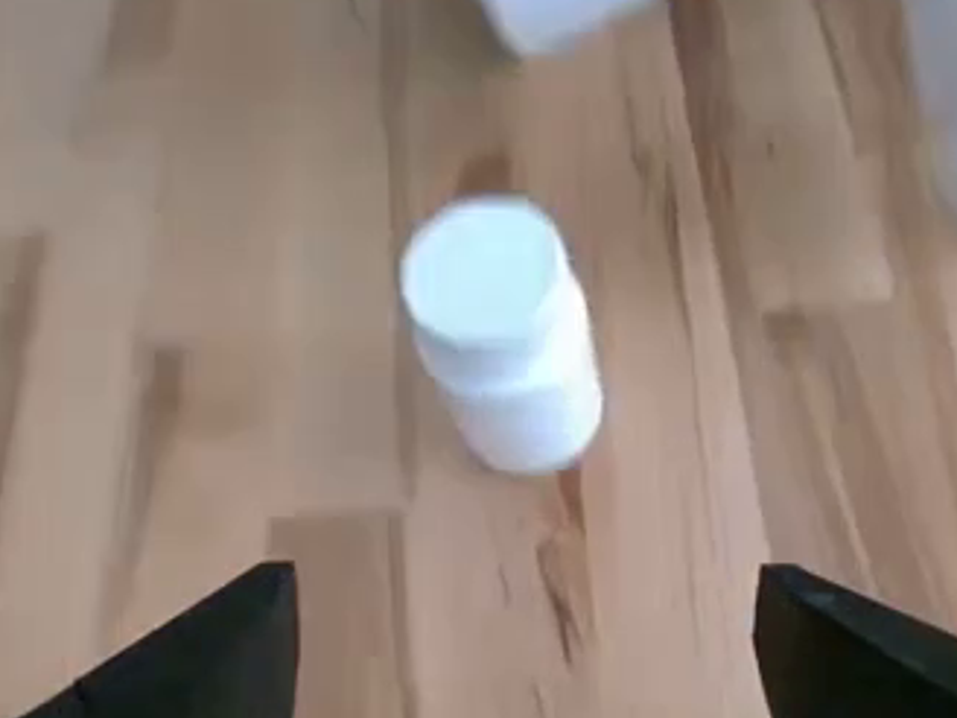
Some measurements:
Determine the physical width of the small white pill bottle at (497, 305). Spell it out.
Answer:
Four centimetres.
